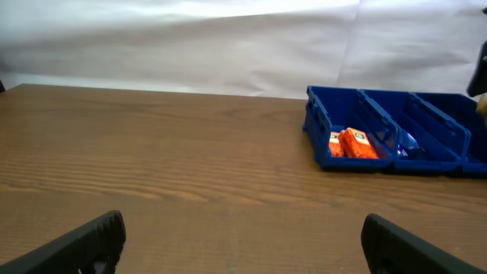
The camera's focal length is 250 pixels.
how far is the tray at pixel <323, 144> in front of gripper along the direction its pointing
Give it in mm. 265 mm
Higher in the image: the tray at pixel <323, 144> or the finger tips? the tray at pixel <323, 144>
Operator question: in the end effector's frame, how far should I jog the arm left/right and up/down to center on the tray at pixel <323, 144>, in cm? 11.2 cm to the right; 10.2 cm down
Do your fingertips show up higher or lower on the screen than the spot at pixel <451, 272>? higher
